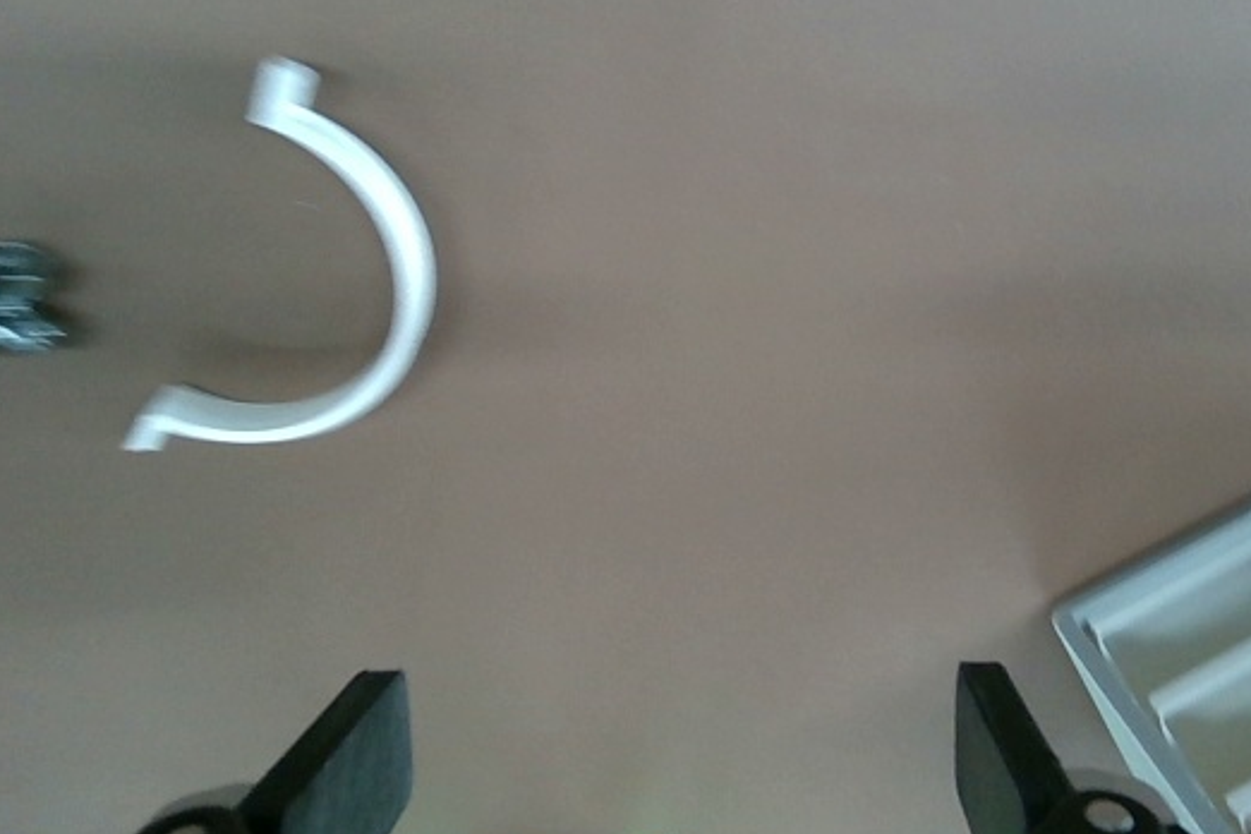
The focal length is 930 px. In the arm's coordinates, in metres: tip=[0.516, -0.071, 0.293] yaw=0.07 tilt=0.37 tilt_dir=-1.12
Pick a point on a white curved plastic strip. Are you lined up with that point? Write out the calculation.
White curved plastic strip: at (188, 411)
Where the gripper would land: (628, 205)
Offset right in the picture ≈ -0.211 m
Offset up in the picture ≈ -0.082 m
Picture right, in the arm's axes = (cos(yaw), sin(yaw)) = (cos(0.07), sin(0.07)) = (0.998, 0.070)
Picture up, in the arm's axes = (-sin(yaw), cos(yaw)) = (-0.070, 0.998)
Move = offset right * picture right + offset up * picture up = -0.211 * (0.998, 0.070) + (-0.082) * (-0.070, 0.998) = (-0.205, -0.097) m
Target = tip + move = (0.516, -0.071) + (-0.205, -0.097) = (0.311, -0.168) m
Distance to move = sqrt((-0.205)^2 + (-0.097)^2) = 0.227 m
Lined up (within 0.02 m)? 0.227 >= 0.02, so no
